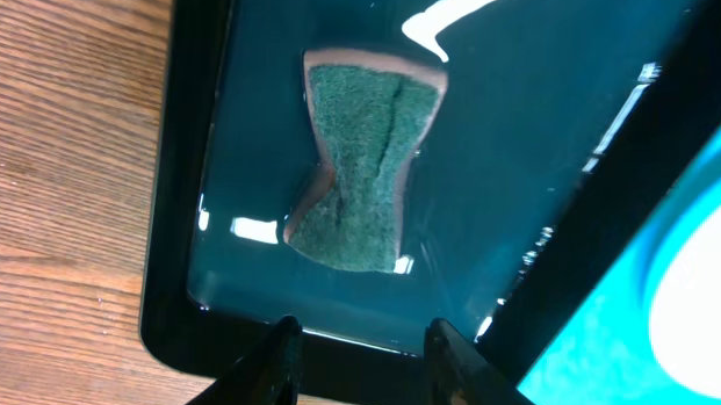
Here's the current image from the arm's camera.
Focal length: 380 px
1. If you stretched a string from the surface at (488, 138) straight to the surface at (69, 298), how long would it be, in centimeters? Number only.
24.3
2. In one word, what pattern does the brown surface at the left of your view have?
Woodgrain
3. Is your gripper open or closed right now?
It's open
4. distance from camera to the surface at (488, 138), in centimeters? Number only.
17.0
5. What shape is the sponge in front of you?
Hourglass-like, narrow in the middle
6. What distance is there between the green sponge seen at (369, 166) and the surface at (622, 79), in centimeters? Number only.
11.5
